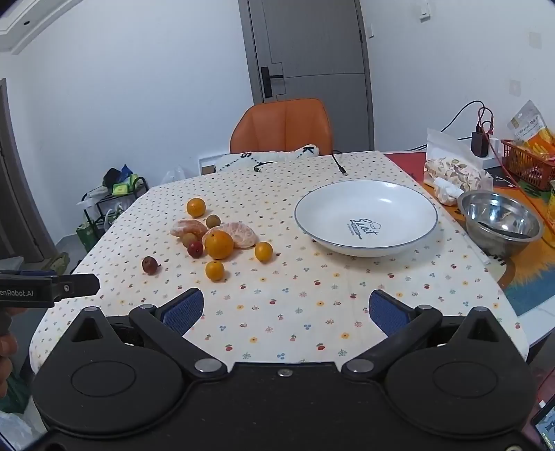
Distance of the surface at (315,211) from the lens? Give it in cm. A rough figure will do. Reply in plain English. Somewhere near 40 cm.
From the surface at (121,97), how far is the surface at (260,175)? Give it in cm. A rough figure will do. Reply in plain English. About 176 cm apart.
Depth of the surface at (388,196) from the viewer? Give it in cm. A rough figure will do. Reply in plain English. Somewhere near 41 cm.
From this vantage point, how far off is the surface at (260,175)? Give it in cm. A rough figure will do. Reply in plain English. It's roughly 65 cm from the lens.
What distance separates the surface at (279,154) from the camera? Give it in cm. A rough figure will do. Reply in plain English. Looks like 105 cm.
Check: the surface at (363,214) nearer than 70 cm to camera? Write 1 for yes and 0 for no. 1
